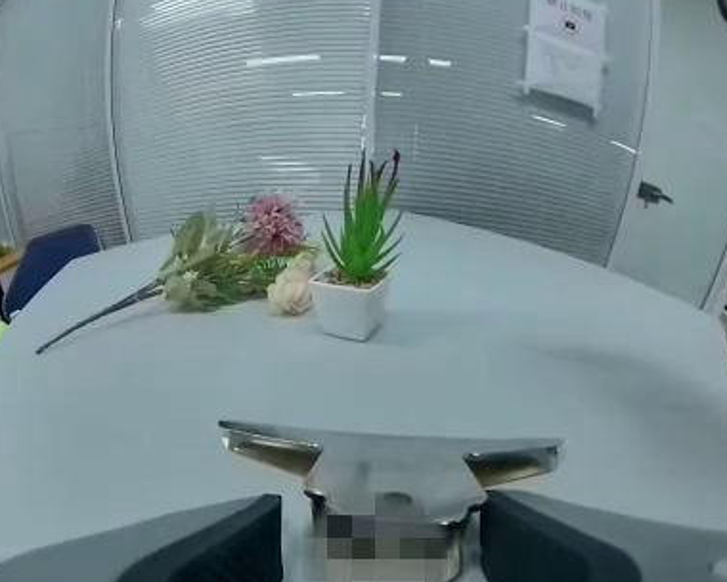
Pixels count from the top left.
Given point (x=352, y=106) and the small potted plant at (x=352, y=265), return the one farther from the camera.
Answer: point (x=352, y=106)
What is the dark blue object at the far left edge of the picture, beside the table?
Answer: It looks like a dark blue chair.
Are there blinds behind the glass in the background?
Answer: Yes, there are horizontal blinds behind the glass.
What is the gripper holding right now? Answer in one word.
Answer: Nothing
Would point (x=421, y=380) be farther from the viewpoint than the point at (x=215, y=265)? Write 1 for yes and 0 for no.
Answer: 0
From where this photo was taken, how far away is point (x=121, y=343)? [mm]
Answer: 227
